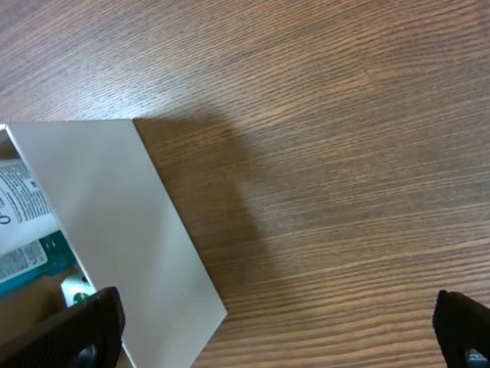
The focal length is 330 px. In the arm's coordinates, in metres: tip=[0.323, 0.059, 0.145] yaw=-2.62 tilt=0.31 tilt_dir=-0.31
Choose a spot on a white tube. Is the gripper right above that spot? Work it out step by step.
White tube: pixel (9, 219)
Spot straight below the gripper: (333, 189)
Offset right in the image ~ -0.173 m
Offset up in the image ~ -0.003 m
Image right, in the arm's axes = (cos(yaw), sin(yaw)) = (cos(-2.62), sin(-2.62)) = (-0.867, -0.498)
Image up, in the arm's axes = (-sin(yaw), cos(yaw)) = (0.498, -0.867)
Move = offset right * image right + offset up * image up = -0.173 * (-0.867, -0.498) + (-0.003) * (0.498, -0.867) = (0.148, 0.089) m
New position = tip + move = (0.323, 0.059) + (0.148, 0.089) = (0.471, 0.148) m
Distance to move = sqrt(0.148**2 + 0.089**2) = 0.173 m
Lined up (within 0.02 m)? 0.173 >= 0.02, so no
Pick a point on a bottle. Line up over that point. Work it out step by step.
Bottle: pixel (43, 257)
Spot straight below the gripper: (333, 189)
Offset right in the image ~ -0.229 m
Offset up in the image ~ -0.059 m
Image right, in the arm's axes = (cos(yaw), sin(yaw)) = (cos(-2.62), sin(-2.62)) = (-0.867, -0.498)
Image up, in the arm's axes = (-sin(yaw), cos(yaw)) = (0.498, -0.867)
Move = offset right * image right + offset up * image up = -0.229 * (-0.867, -0.498) + (-0.059) * (0.498, -0.867) = (0.169, 0.165) m
New position = tip + move = (0.323, 0.059) + (0.169, 0.165) = (0.492, 0.224) m
Distance to move = sqrt(0.169**2 + 0.165**2) = 0.236 m
Lined up before the move (within 0.02 m)? 0.236 >= 0.02, so no
